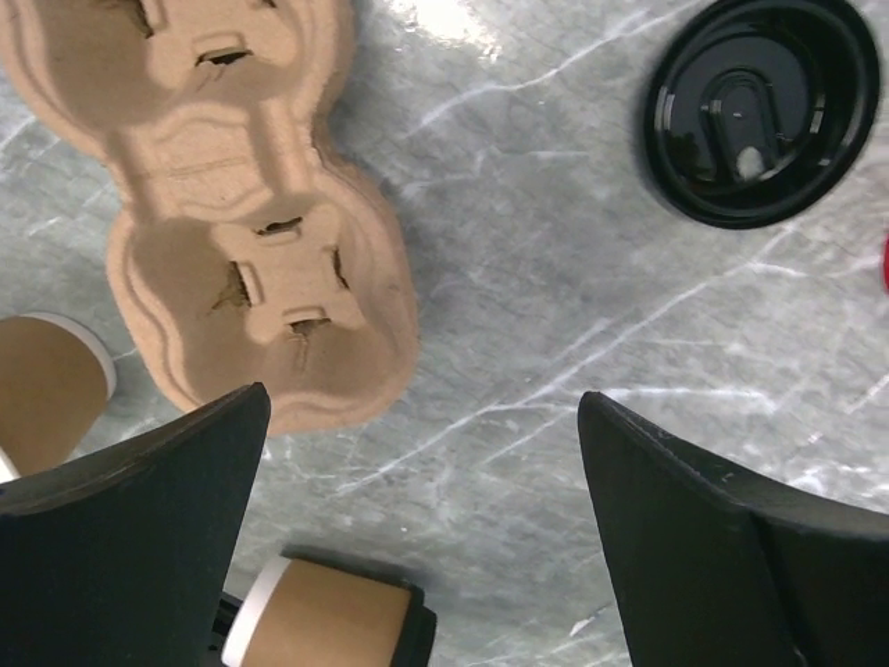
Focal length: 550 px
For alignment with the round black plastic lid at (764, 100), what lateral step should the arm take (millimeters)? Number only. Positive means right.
+138
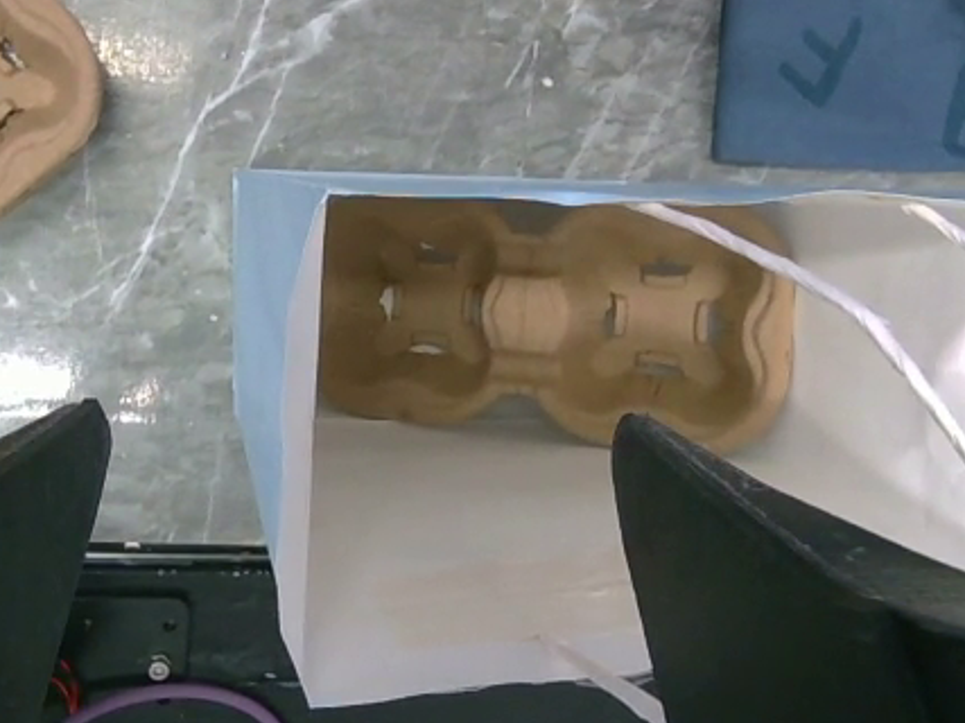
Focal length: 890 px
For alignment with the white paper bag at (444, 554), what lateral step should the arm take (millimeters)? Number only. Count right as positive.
+21
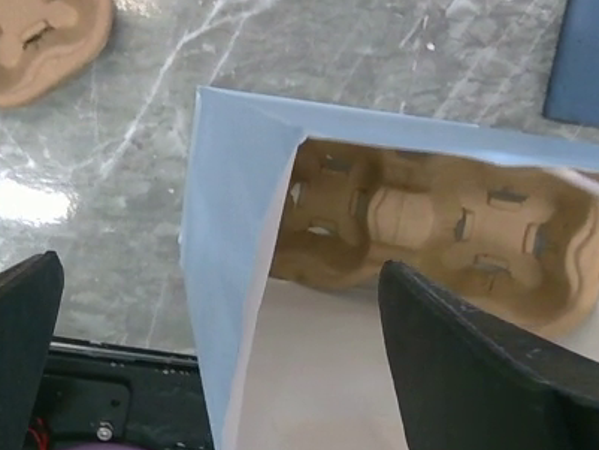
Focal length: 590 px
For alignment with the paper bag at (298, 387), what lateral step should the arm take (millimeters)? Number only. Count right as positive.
+29
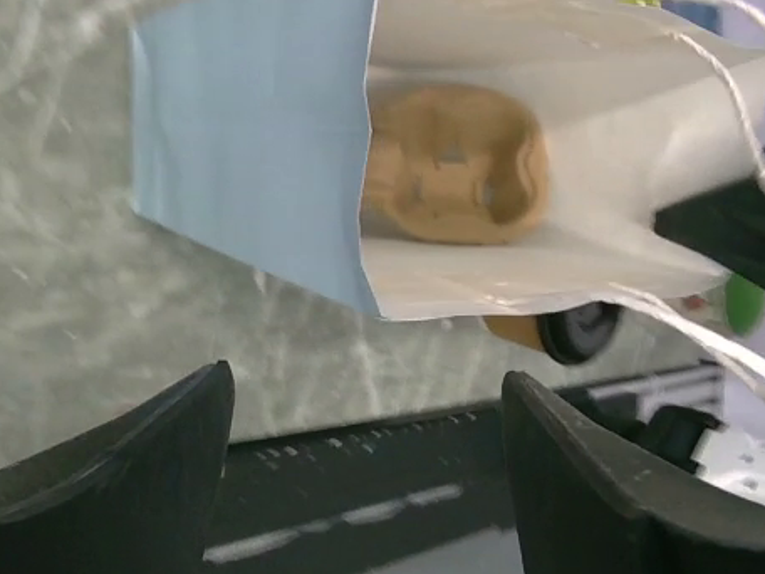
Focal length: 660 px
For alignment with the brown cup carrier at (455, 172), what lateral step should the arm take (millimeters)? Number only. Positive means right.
+40
